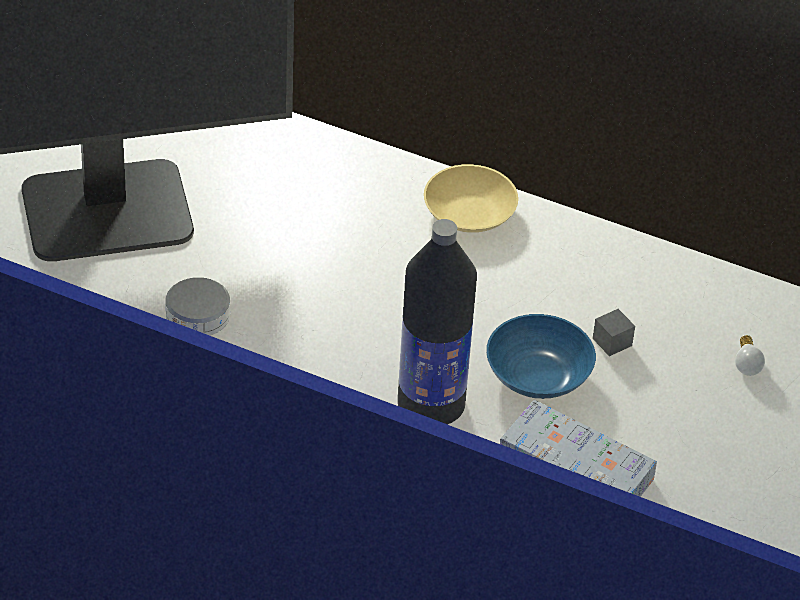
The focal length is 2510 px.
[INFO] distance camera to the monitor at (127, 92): 10.9 ft
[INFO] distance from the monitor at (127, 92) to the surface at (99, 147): 0.4 ft
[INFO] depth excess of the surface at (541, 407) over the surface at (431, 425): 1.8 ft
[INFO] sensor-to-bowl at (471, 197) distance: 11.5 ft
